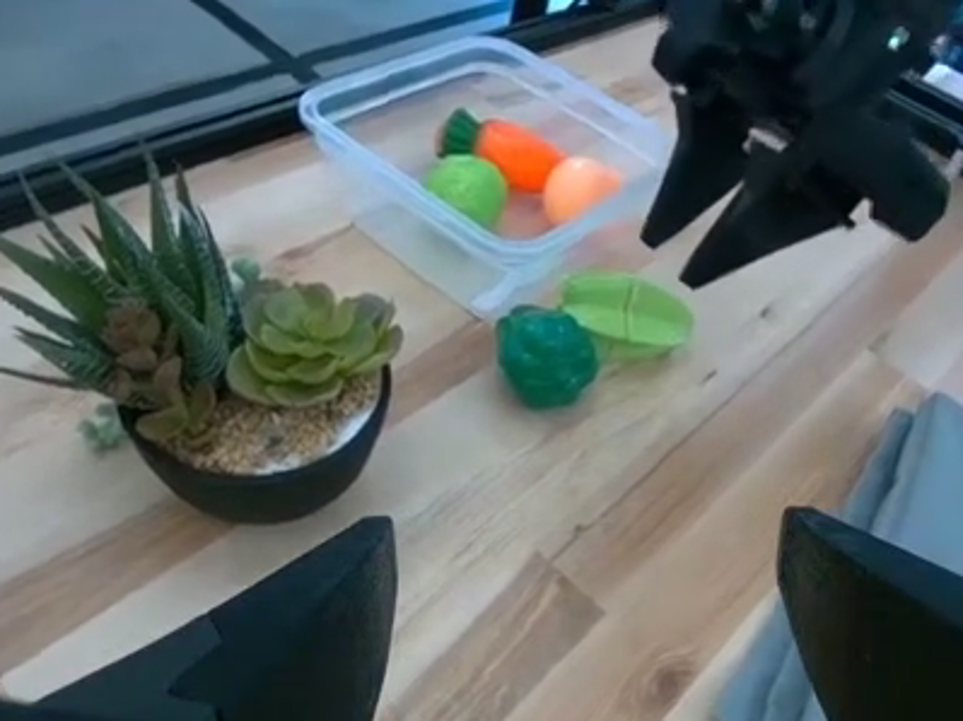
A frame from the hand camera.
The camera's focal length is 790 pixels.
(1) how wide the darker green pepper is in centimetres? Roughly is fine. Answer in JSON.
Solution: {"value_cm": 5}
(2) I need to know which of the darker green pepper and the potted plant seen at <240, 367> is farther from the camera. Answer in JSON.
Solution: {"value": "darker green pepper"}
